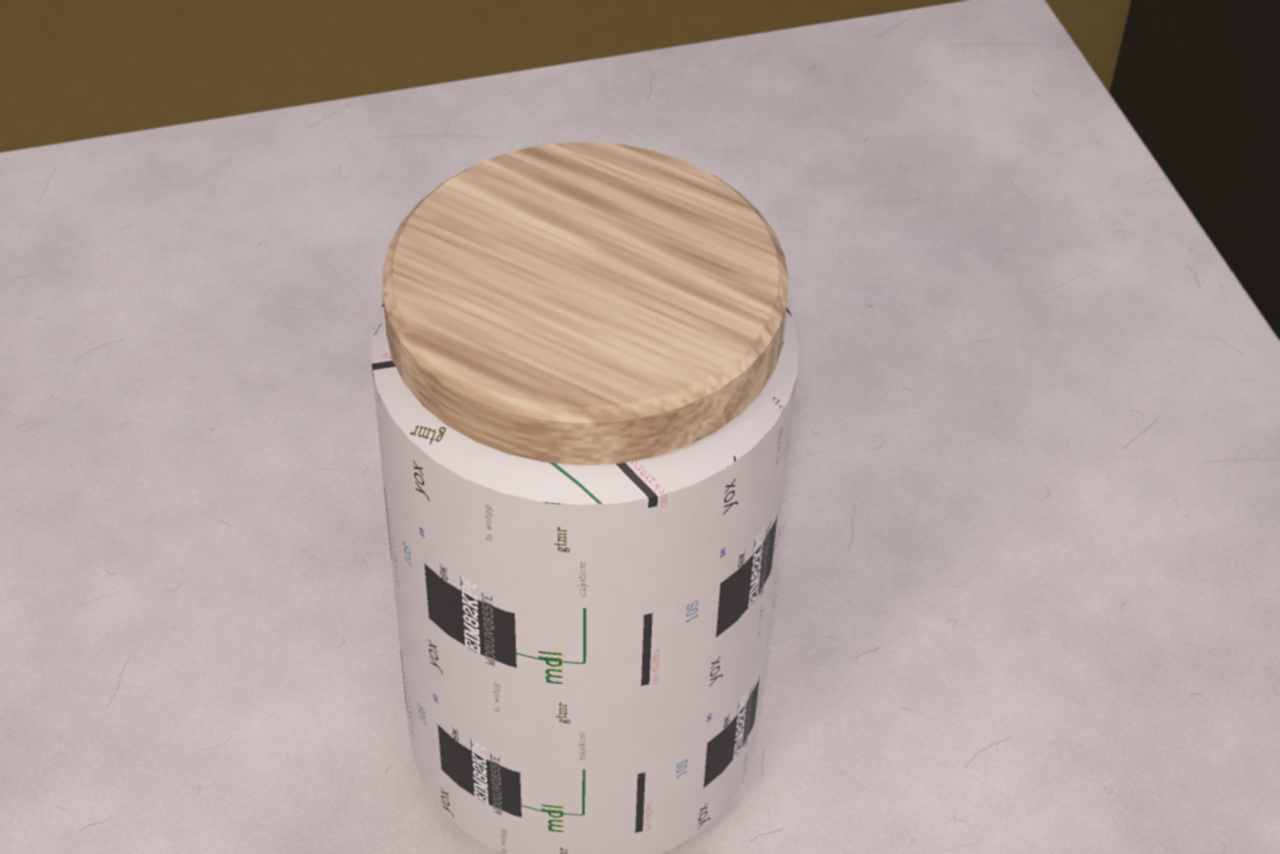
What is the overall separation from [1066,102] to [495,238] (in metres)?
0.32

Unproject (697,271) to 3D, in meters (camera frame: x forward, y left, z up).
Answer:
(0.389, -0.011, 0.029)

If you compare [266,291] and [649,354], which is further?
[266,291]

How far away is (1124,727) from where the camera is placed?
0.50 meters

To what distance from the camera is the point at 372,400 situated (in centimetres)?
57.2

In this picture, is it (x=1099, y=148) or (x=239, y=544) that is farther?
(x=1099, y=148)

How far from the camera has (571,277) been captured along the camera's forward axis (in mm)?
387

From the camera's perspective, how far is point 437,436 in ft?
1.26

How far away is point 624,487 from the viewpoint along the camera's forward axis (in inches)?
14.83

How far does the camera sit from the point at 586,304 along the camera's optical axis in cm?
38.2

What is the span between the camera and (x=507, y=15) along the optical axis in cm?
202.0

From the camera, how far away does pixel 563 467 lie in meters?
0.38

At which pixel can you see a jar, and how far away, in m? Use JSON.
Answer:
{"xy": [584, 491], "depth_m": 0.376}

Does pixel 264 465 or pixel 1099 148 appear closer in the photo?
pixel 264 465

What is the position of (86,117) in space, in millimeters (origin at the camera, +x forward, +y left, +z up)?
(1902, 500, 280)

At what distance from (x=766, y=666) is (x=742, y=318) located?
155mm

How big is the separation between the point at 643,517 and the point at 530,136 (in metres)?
0.29

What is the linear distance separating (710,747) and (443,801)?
6.5 cm
